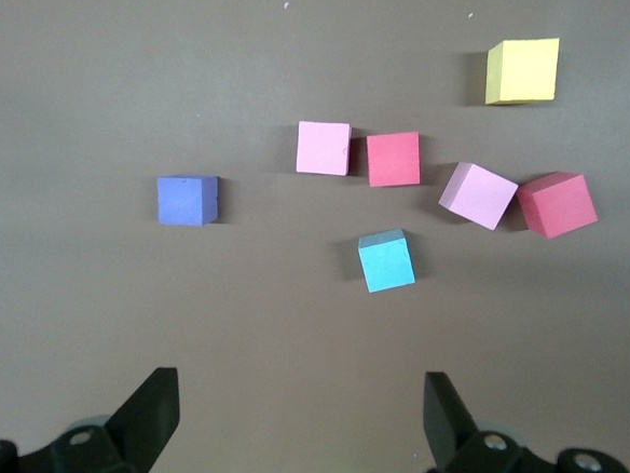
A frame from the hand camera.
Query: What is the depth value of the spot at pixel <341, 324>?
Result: about 61 cm
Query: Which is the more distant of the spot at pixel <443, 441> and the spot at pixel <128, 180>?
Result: the spot at pixel <128, 180>
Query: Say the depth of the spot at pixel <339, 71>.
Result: about 53 cm
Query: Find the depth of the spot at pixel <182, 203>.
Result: about 53 cm
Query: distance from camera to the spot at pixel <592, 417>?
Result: about 59 cm
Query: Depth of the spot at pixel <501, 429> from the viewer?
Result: about 61 cm
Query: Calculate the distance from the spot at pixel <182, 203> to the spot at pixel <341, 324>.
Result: about 28 cm
